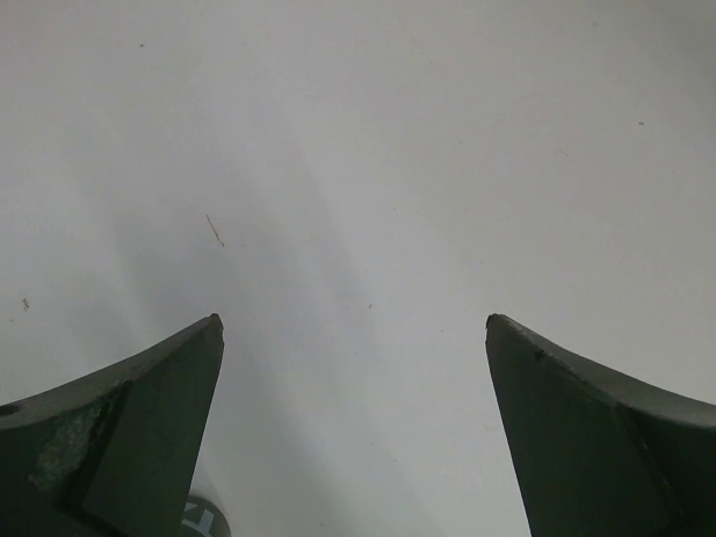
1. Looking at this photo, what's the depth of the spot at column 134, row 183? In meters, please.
about 0.322 m
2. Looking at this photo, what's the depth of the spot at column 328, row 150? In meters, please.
about 0.334 m
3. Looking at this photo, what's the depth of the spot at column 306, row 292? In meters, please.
about 0.327 m
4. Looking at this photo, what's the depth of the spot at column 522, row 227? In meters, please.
about 0.342 m
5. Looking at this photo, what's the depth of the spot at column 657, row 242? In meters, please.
about 0.350 m
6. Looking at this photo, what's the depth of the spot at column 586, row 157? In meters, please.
about 0.350 m
